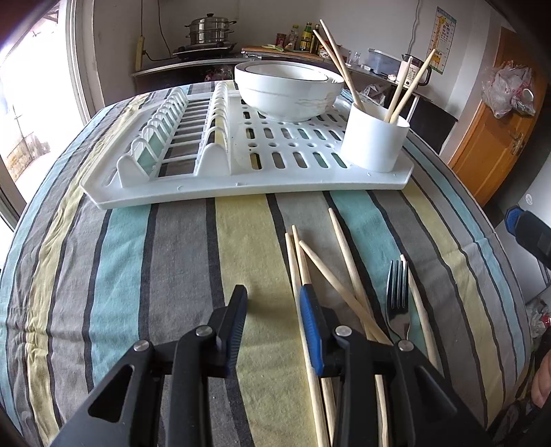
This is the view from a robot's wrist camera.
| the white dish rack near (241,172) camera depth | 18 cm. |
| the metal fork near (398,296) z-depth | 13 cm. |
| depth reading for the white cup near (374,141) | 18 cm. |
| camera range to the white bowl near (289,91) | 20 cm. |
| sensor-to-spot at pixel (118,328) distance | 10 cm. |
| the spot at pixel (450,253) vs the spot at pixel (111,275) farther | The spot at pixel (450,253). |
